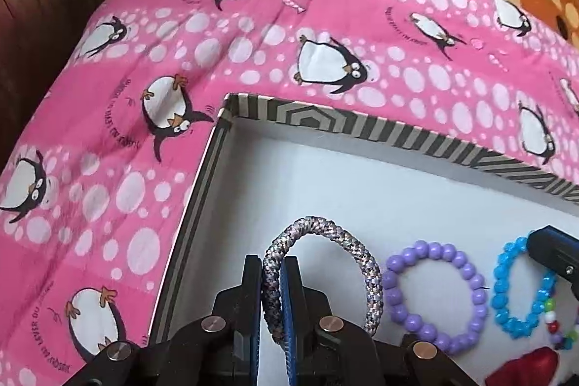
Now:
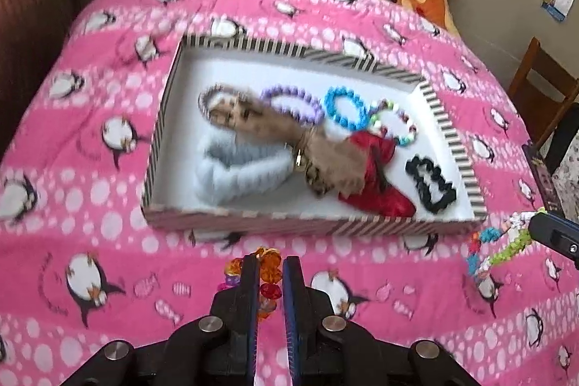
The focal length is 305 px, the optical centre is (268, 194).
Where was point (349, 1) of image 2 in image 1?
[521, 31]
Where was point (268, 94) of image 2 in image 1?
[401, 263]
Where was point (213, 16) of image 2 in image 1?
[303, 33]
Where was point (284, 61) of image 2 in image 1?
[436, 167]
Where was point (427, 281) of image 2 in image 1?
out of view
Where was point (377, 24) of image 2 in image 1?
[555, 78]
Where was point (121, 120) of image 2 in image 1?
[98, 296]
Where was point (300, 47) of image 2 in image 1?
[476, 149]
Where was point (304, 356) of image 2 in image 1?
on the gripper
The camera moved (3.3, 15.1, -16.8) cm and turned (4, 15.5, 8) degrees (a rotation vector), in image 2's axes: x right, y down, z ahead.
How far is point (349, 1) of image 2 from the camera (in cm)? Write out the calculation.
Same point in image 1: (521, 31)
Lens distortion: too large to triangulate
Depth ≈ 43.7 cm
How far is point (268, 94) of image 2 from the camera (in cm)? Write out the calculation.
Same point in image 1: (401, 263)
Lens distortion: too large to triangulate
Depth ≈ 32.3 cm
